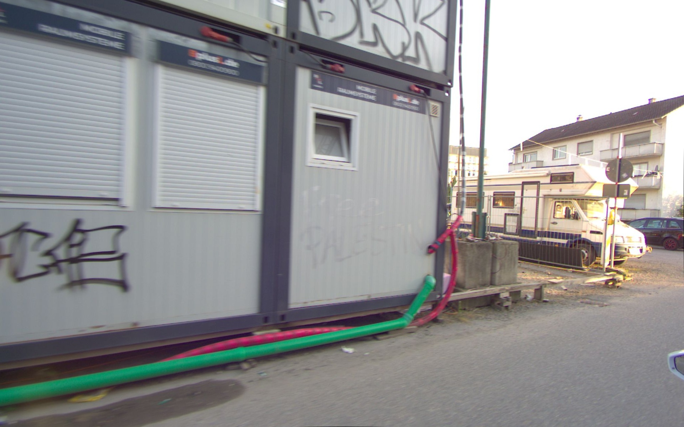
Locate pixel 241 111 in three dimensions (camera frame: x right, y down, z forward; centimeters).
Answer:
(-98, -96, 334)

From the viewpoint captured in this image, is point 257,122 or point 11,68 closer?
point 11,68

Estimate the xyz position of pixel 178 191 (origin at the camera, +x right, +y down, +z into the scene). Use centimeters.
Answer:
(-147, -21, 310)

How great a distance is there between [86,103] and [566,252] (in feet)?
34.6

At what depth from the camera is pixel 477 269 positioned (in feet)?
18.5

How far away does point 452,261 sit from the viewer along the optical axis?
489 centimetres

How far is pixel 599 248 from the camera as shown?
354 inches

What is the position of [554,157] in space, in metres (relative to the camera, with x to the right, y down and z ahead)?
(24.58, -6.62, 41.02)

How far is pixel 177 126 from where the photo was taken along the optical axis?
3.06 metres

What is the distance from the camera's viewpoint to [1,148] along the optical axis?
2.49 meters

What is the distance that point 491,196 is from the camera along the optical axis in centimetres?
1329

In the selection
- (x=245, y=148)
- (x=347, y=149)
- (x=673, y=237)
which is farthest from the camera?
(x=673, y=237)

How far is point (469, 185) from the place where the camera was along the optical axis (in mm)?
14272

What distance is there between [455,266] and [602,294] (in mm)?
3564

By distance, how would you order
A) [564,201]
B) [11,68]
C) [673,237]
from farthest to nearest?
[673,237] → [564,201] → [11,68]

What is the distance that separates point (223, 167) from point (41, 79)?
142cm

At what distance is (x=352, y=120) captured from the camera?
4.03 metres

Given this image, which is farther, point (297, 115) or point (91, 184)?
point (297, 115)

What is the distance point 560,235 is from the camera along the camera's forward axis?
1113 centimetres

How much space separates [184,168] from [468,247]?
4.20 m

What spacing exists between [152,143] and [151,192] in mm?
394

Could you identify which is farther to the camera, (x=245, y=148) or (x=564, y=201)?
(x=564, y=201)

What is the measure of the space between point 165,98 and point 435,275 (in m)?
3.77
